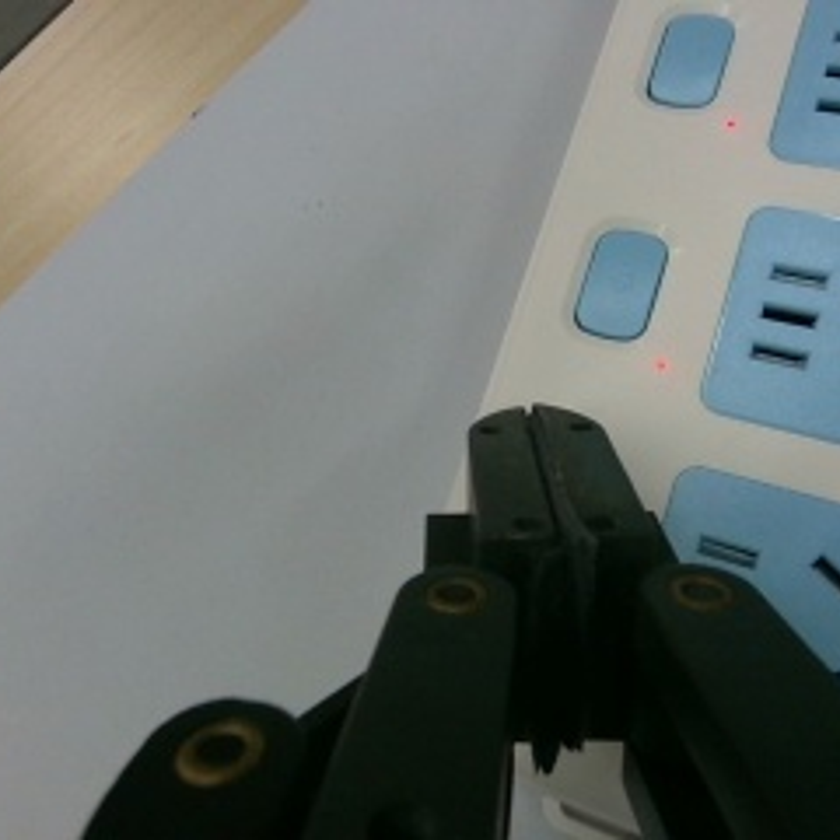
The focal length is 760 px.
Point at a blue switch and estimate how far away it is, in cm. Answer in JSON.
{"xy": [621, 281], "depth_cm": 11.8}
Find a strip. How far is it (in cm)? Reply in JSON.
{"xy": [638, 159], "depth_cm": 12.3}
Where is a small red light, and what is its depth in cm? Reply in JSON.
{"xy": [663, 365], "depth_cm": 11.3}
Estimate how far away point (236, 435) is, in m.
0.16
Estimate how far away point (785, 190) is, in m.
0.12
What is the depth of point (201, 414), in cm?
16.5
